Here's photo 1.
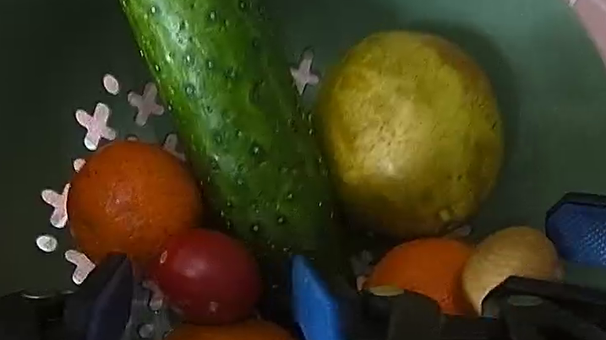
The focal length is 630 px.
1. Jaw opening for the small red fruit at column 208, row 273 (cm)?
About 2.9 cm.
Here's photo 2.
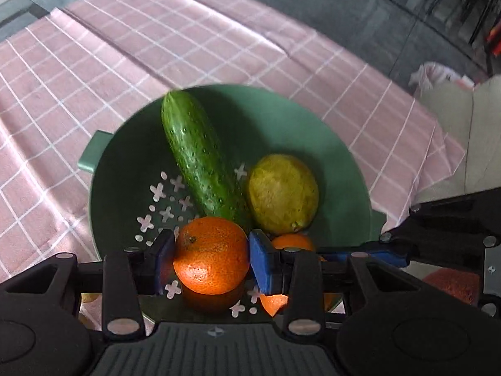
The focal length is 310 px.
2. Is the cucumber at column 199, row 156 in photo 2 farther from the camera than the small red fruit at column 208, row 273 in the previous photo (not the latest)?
Yes.
